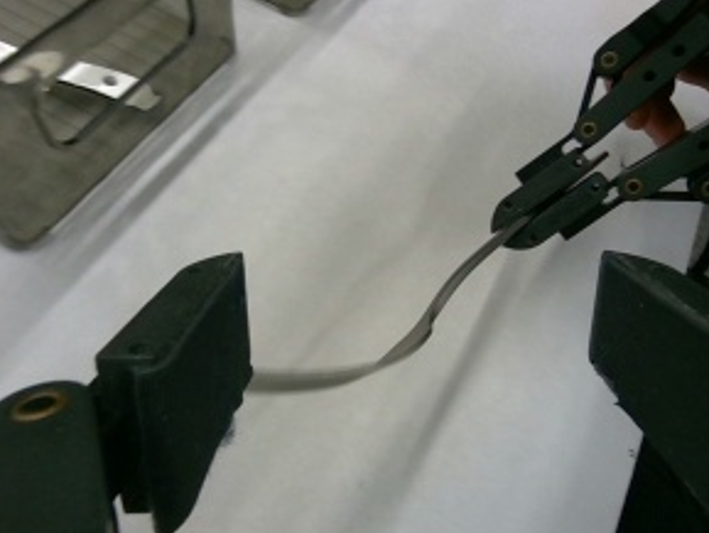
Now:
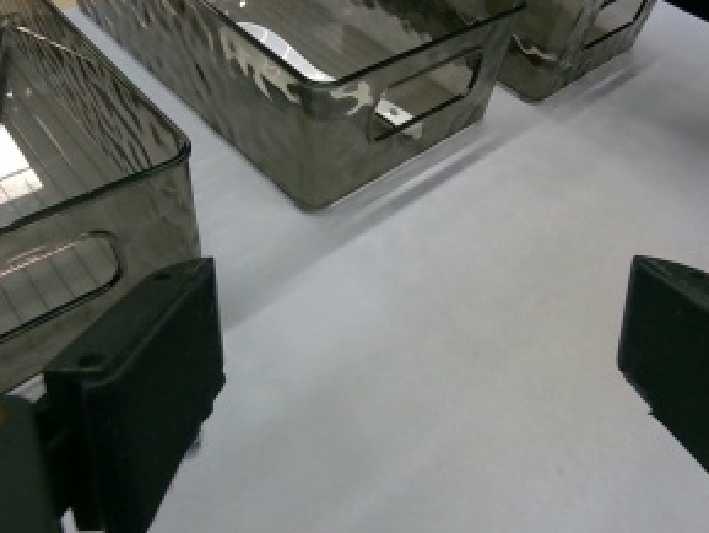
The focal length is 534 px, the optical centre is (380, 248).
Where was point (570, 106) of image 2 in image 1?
[342, 9]
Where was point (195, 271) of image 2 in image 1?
on the gripper
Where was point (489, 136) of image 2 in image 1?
[248, 75]
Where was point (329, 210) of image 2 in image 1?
[51, 237]
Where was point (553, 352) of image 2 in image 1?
[343, 343]
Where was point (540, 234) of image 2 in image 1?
[319, 194]
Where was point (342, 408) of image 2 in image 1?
hidden
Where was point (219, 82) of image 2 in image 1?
out of view
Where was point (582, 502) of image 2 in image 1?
[387, 510]
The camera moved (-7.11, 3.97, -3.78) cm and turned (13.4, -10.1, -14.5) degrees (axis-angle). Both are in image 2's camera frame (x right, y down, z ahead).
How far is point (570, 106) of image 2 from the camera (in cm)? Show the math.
Match in image 1: (342, 9)
Lens distortion: small
Corrected for the turn = (342, 9) rotated by (-13.4, 10.1, 14.5) degrees = (478, 154)
Shift in x = 478 - 570 = -92 px
Pixels from centre = 478 - 380 = 98 px
Depth = (focal length * move right - pixels from centre * move ahead) / shift = (534 * (-7.11) - 98 * (-3.78)) / (-92) = (-3796.74 - (-370.44)) / (-92) = -3426.3 / (-92) = 37.2 cm
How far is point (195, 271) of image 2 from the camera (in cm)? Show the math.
Match in image 1: it moves with the camera, so can't triangulate
Depth by eye ≈ 8.9 cm
